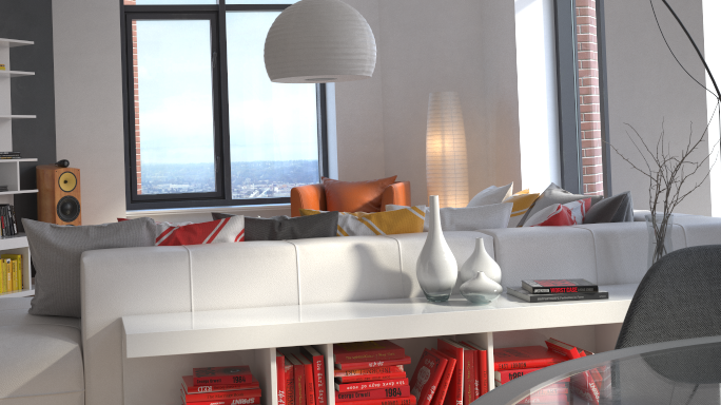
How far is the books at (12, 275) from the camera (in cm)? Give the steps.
Opposite edges: (12, 254), (14, 291)
Actual span ≈ 28.7 cm
Span in the image = √((14 - 12)² + (291 - 254)²) = 37 px
Focal length ≈ 930 px
Distance from the camera = focal length × actual span / span in the image = 930 × 28.7 / 37 = 721.4 cm
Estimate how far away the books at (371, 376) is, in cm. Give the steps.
Opposite edges: (334, 377), (406, 375)
Actual span ≈ 26.2 cm
Span in the image = √((406 - 334)² + (377 - 375)²) = 72 px
Distance from the camera = focal length × actual span / span in the image = 930 × 26.2 / 72 = 338.4 cm
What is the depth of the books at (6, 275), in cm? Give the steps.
Opposite edges: (4, 259), (6, 292)
Actual span ≈ 26.0 cm
Span in the image = √((6 - 4)² + (292 - 259)²) = 33 px
Distance from the camera = focal length × actual span / span in the image = 930 × 26.0 / 33 = 732.7 cm
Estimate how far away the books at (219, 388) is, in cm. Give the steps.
Opposite edges: (181, 385), (259, 385)
Actual span ≈ 28.0 cm
Span in the image = 259 - 181 = 78 px
Distance from the camera = focal length × actual span / span in the image = 930 × 28.0 / 78 = 333.8 cm
